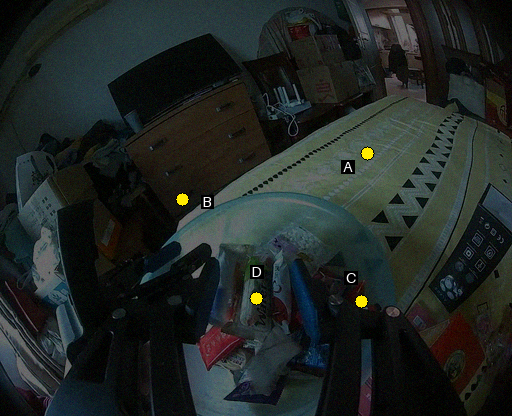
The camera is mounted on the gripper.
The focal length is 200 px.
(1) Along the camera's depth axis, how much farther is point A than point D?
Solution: 30.3 cm
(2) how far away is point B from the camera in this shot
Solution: 114.1 cm
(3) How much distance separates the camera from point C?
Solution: 18.3 cm
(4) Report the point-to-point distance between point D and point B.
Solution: 104.8 cm
